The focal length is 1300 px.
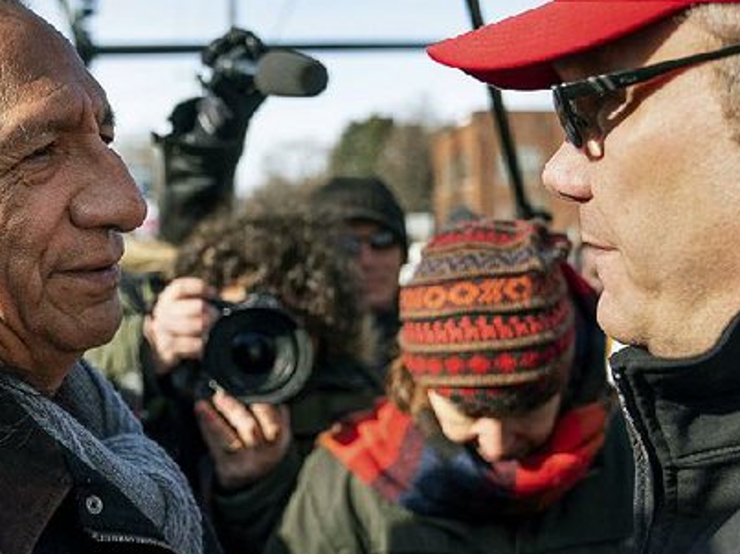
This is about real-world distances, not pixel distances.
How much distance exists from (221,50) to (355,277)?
80cm

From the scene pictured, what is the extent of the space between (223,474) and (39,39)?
67.5 inches

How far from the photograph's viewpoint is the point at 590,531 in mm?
2916

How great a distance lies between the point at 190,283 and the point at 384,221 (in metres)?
1.99

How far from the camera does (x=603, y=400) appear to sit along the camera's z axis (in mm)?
3223

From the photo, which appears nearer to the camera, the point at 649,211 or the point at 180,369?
the point at 649,211

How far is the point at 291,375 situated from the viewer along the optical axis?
3.14 metres

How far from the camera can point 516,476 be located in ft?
9.43

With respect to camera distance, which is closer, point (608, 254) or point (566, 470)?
point (608, 254)

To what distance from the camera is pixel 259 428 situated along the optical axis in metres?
3.40

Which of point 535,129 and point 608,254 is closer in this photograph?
point 608,254

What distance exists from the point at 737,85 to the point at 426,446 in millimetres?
1710

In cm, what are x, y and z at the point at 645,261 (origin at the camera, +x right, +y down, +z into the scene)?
(32, -2, 149)

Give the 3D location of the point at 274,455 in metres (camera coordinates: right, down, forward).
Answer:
(-0.25, 0.47, 3.42)

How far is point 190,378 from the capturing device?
351 cm

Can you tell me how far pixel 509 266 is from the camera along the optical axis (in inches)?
116

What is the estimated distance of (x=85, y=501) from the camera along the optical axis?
5.98ft

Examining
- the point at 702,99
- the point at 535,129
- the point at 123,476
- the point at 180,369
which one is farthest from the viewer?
the point at 535,129

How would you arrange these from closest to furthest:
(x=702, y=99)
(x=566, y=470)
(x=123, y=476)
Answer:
(x=702, y=99)
(x=123, y=476)
(x=566, y=470)

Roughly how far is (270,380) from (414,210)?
132 ft

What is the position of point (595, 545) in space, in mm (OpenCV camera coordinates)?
(513, 610, 2903)

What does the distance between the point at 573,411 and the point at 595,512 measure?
0.85 ft

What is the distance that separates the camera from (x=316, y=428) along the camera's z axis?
3.88 meters
